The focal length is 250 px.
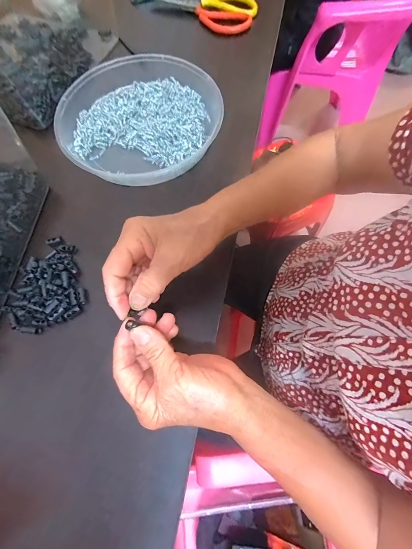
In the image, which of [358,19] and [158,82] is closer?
[158,82]

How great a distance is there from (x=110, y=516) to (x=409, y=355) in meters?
1.20

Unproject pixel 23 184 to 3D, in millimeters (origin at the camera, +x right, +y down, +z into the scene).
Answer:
(-236, -116, 321)

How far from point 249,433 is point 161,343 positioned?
0.326 feet

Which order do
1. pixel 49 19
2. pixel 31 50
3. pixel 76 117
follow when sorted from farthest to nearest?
1. pixel 49 19
2. pixel 31 50
3. pixel 76 117

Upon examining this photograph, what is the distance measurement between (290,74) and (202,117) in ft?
2.44

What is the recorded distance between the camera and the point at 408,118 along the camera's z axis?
20.7 cm

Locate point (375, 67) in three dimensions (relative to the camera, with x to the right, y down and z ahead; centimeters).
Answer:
(63.6, -77.4, 93.1)

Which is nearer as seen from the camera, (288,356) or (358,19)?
(288,356)

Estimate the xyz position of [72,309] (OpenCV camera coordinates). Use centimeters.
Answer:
(-15.3, 4.0, 28.6)

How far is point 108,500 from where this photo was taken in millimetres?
921

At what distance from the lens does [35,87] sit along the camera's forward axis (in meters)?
0.40

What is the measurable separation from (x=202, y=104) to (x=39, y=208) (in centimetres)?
29.0

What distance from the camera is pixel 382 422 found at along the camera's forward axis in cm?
20.0

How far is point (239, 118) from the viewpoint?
779mm

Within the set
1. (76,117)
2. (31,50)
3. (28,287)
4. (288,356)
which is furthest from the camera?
(31,50)

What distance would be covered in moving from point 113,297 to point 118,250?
0.04 metres

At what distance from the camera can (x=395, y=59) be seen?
4.703 ft

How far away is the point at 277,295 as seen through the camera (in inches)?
15.15

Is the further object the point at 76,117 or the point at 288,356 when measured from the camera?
the point at 76,117

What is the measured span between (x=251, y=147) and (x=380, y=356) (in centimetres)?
83.2

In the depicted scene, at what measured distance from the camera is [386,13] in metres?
0.69

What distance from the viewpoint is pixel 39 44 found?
46.6 centimetres
